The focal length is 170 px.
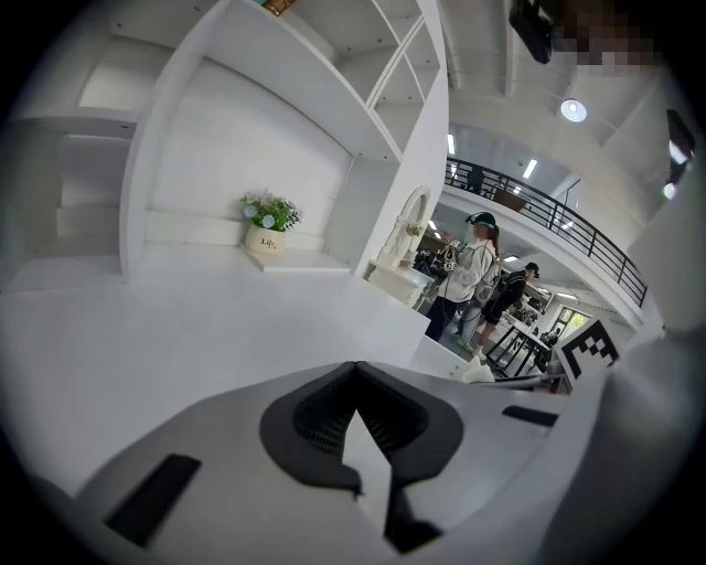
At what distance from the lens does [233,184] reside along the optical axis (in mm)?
387

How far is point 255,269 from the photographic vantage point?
387 mm

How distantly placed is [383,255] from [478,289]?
88.4 centimetres

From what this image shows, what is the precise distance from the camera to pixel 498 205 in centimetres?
275.0

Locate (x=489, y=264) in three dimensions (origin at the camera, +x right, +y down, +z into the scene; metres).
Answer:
(1.128, -0.143, 1.171)

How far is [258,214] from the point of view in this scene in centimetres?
40.7

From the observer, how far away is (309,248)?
73.5cm

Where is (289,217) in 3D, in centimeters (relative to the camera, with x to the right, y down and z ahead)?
(-20.1, -19.9, 48.8)

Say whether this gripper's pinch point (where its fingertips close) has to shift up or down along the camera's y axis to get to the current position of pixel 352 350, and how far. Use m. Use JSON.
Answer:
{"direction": "down", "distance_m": 0.065}

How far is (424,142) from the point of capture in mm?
1043

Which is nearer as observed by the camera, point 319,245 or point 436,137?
point 319,245

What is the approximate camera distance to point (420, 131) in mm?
924

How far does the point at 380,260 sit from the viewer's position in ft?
4.564

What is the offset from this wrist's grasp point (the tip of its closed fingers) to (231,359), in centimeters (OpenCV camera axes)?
(-15.6, 4.1, 5.6)

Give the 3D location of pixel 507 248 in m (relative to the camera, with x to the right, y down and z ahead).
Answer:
(4.160, -0.880, 3.537)

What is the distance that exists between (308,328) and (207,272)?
251 mm

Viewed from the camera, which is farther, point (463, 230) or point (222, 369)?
point (463, 230)

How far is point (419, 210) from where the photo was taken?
163.6 centimetres

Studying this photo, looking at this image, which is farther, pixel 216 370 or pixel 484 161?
pixel 484 161

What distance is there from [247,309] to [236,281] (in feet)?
0.316

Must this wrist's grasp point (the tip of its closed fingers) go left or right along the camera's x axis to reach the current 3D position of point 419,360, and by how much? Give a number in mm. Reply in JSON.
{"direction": "right", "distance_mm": 220}

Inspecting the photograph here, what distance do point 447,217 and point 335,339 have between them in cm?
491.6

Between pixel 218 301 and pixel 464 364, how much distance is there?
688 mm

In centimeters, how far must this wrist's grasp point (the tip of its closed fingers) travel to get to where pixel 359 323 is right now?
25.9

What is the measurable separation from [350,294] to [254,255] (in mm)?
300

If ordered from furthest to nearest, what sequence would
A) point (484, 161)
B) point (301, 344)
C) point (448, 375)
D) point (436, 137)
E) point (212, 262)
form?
point (484, 161) > point (436, 137) > point (448, 375) > point (212, 262) > point (301, 344)

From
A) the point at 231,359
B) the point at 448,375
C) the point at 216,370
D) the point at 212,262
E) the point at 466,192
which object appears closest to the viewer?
the point at 216,370
